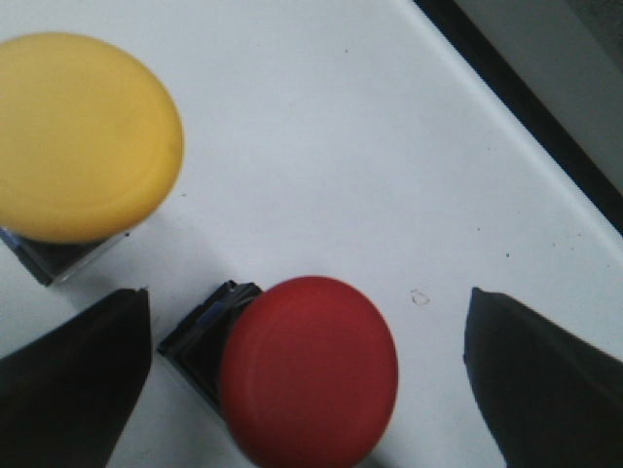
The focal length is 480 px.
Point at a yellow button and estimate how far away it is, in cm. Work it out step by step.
Pixel: (91, 138)
Edges: (91, 38), (91, 240)
Size in pixels = 240 - 38 = 202 px
True size ~ 3.7 cm
Distance from the camera = focal length * true size / size in pixels = 480 * 3.7 / 202 = 8.8 cm
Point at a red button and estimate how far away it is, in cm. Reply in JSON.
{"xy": [310, 365], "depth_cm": 9.3}
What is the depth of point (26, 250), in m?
0.118
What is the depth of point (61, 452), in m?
0.071
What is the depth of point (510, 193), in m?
0.237
